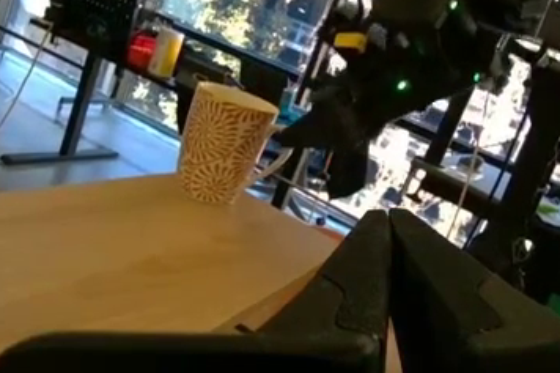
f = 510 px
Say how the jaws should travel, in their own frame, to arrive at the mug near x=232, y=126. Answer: Left: 11.0 cm, down: 9.8 cm and forward: 35.8 cm
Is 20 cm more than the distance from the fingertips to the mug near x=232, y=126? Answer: No
